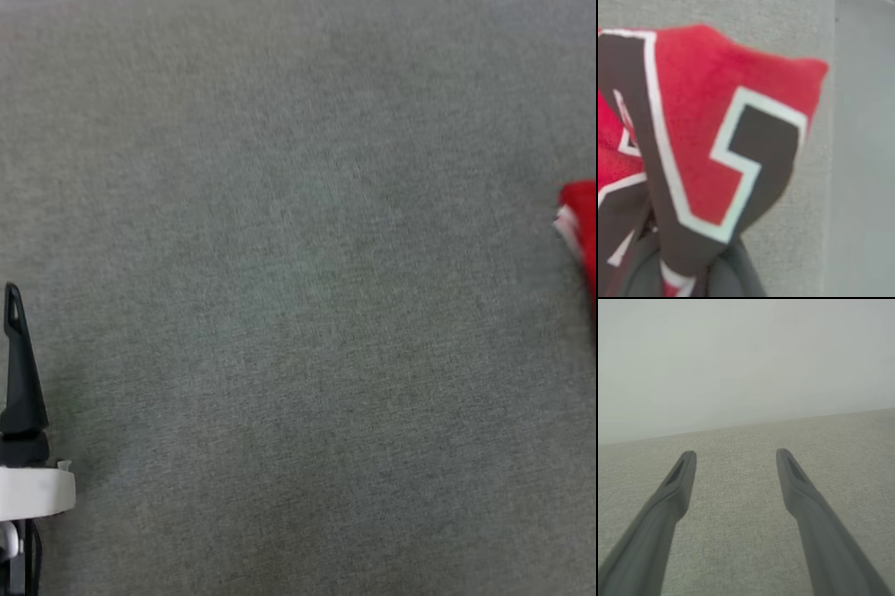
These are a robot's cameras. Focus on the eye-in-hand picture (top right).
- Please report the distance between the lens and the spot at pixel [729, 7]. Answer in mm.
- Around 229 millimetres.
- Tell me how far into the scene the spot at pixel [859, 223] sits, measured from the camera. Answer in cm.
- The depth is 71.9 centimetres.
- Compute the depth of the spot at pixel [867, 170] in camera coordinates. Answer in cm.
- Maybe 73.8 centimetres.
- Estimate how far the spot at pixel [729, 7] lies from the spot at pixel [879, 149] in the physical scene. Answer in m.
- Straight line: 0.598 metres.
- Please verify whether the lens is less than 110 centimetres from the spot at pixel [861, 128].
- Yes.
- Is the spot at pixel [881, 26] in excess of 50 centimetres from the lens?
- Yes.
